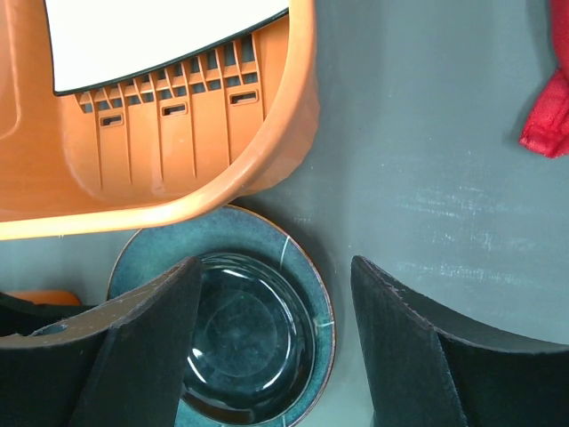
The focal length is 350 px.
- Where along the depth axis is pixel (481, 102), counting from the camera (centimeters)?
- approximately 26.2 cm
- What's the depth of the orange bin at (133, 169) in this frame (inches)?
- approximately 12.3 in
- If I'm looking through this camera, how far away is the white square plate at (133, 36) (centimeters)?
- approximately 27.7 cm
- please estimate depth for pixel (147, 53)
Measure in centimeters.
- approximately 27.5 cm
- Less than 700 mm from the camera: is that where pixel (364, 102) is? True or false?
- true
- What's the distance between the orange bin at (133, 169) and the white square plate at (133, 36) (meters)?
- approximately 0.109 m
